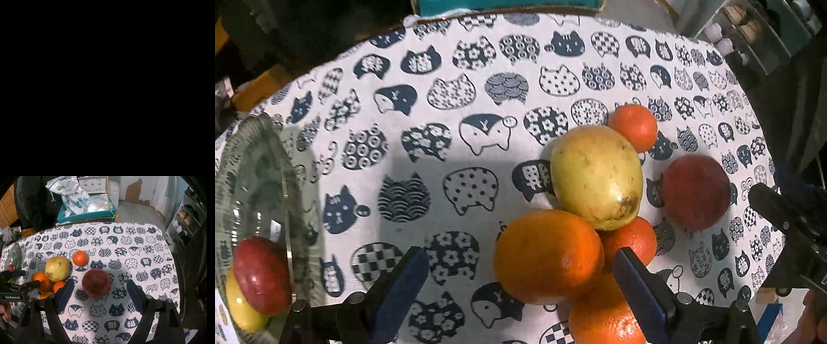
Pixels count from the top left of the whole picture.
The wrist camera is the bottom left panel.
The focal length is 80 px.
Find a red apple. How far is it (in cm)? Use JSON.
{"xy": [96, 282], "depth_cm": 15.9}
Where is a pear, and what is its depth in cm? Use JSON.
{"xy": [57, 268], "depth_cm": 17.6}
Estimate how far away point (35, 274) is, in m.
0.17
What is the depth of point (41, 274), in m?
0.17
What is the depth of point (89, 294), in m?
0.16
